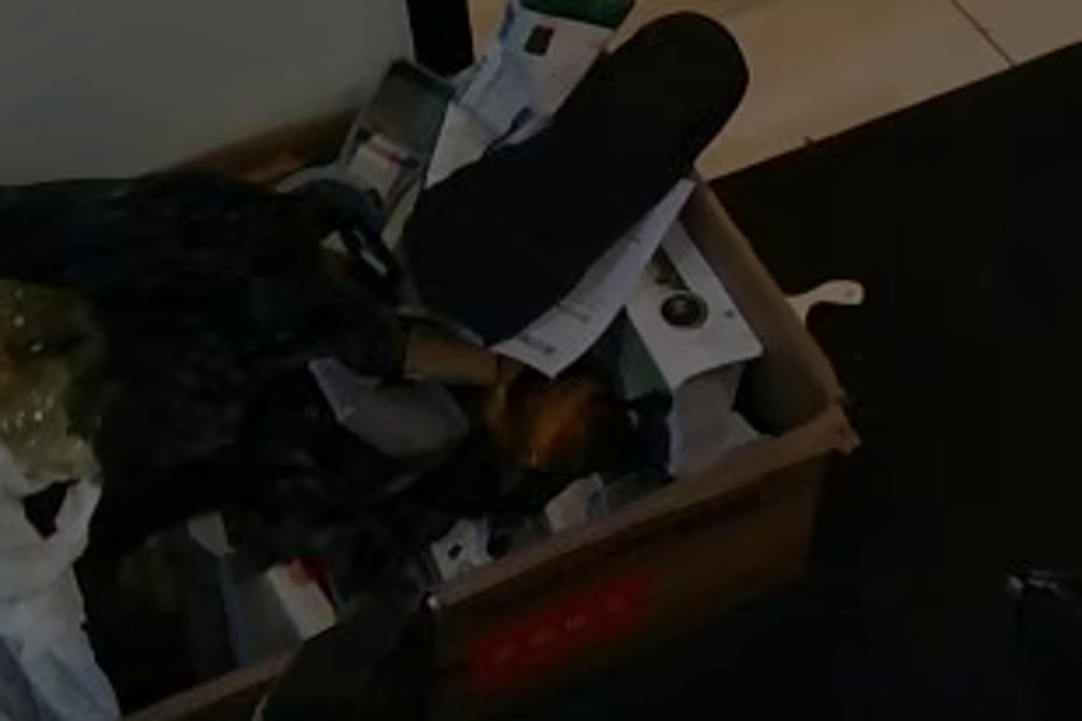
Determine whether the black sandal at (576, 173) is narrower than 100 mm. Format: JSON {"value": true}
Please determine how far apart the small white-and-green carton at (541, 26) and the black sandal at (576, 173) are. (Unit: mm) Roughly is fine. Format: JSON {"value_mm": 73}
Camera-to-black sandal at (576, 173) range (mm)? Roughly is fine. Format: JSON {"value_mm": 707}
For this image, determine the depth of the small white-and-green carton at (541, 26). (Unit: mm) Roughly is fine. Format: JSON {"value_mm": 696}
